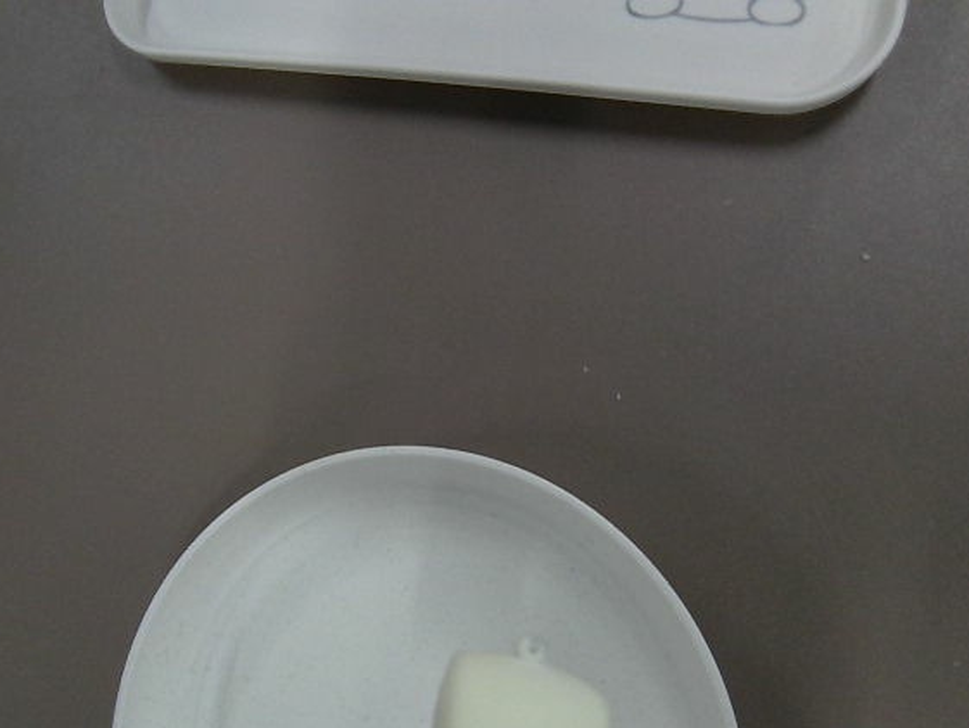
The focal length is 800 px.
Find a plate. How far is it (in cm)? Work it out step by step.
Position in the image: (289, 657)
Opposite edges: (135, 638), (702, 638)
Size in the image = 702 - 135 = 567 px
Real size ~ 17.8 cm
Distance from the camera = focal length * real size / size in the image = 800 * 17.8 / 567 = 25.1 cm
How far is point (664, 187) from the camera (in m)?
0.275
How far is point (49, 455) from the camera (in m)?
0.323
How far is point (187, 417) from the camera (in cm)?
30.9
